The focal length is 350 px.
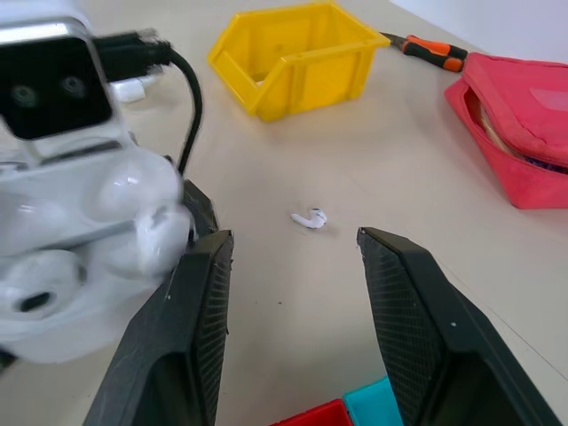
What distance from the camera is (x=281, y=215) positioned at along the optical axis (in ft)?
1.01

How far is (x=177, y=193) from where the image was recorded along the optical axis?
0.11 m

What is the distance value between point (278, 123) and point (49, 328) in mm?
328

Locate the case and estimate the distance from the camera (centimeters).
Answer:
(84, 245), 11.2 centimeters

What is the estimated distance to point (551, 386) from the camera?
0.24 m

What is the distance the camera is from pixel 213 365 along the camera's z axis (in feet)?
0.22

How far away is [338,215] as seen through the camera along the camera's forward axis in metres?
0.32

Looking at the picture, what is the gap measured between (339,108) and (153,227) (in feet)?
1.23

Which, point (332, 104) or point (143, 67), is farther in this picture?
point (332, 104)

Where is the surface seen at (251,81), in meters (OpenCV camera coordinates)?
(-0.030, -0.142, 0.375)

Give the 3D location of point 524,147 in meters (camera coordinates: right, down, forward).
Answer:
(0.235, -0.062, 0.328)

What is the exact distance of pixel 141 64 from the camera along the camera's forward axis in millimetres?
148

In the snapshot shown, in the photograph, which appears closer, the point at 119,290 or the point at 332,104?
the point at 119,290

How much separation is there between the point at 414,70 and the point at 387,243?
50.2 centimetres

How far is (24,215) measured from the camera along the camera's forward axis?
0.10 meters

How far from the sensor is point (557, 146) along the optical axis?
0.31 meters

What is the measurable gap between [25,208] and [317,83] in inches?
13.62

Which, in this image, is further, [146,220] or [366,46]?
[366,46]
